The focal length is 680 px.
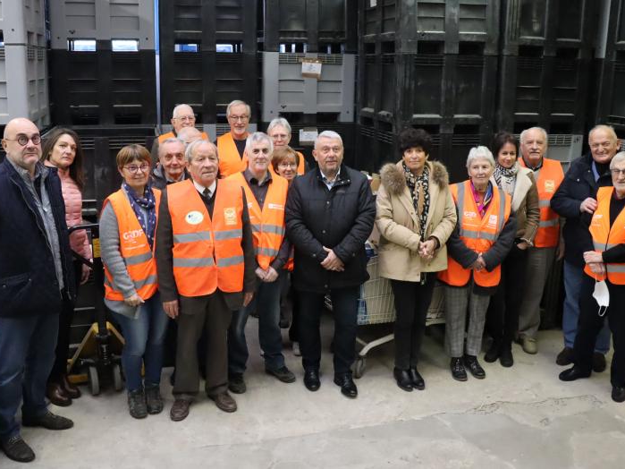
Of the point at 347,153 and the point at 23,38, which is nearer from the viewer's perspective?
the point at 23,38

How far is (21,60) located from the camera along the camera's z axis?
5649 millimetres

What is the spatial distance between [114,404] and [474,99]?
4.31m

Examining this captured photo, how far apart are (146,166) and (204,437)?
185cm

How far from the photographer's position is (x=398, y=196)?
499 cm

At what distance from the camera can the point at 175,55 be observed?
7.11m

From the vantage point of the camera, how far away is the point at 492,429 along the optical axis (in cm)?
465

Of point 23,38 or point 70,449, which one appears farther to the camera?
point 23,38

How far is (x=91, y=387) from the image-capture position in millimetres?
5052

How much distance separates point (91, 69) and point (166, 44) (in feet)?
2.65

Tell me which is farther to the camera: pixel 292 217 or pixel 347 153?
pixel 347 153

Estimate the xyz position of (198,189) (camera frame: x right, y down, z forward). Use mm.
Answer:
(-763, -301, 4519)

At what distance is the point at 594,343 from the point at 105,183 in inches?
173

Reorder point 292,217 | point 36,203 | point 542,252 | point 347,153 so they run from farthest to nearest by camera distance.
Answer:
point 347,153 > point 542,252 > point 292,217 > point 36,203

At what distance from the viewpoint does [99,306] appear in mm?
4925

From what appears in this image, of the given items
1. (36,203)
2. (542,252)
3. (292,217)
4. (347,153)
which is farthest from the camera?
(347,153)

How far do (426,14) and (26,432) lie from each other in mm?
4858

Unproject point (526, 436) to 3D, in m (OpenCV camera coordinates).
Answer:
(1.45, 1.37, 4.57)

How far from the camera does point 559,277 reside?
634 centimetres

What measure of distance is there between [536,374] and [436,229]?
1579 mm

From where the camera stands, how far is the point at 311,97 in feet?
24.5

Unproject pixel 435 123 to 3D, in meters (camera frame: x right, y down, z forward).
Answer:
(1.20, -1.08, 6.54)

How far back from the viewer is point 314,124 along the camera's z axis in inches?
298
